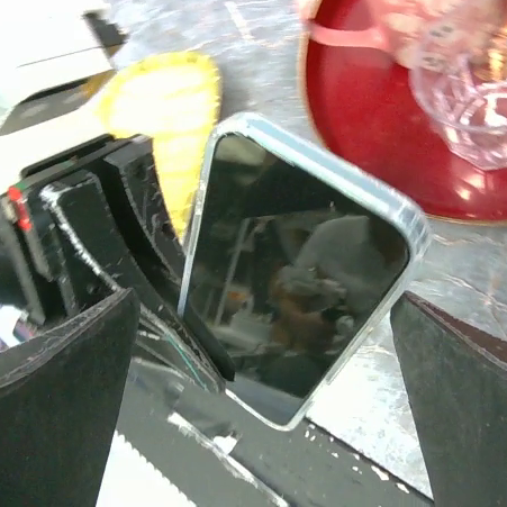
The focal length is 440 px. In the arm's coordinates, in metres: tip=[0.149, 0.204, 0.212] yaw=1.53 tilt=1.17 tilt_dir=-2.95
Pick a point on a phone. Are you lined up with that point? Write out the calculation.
Phone: at (306, 247)
Going straight down, the gripper lands at: (285, 303)
Offset right in the image ≈ 0.017 m
Offset up in the image ≈ 0.015 m
Image right, in the arm's axes = (cos(yaw), sin(yaw)) = (cos(1.53), sin(1.53)) = (0.041, 0.999)
Image up, in the arm's axes = (-sin(yaw), cos(yaw)) = (-0.999, 0.041)
Move = offset right · image right + offset up · image up = 0.017 · (0.041, 0.999) + 0.015 · (-0.999, 0.041) = (-0.014, 0.018) m
New position = tip + move = (0.149, 0.204) + (-0.014, 0.018) = (0.135, 0.222) m
Distance to move = √((-0.014)² + 0.018²) = 0.023 m
Lined up (within 0.02 m)? 0.023 ≥ 0.02, so no
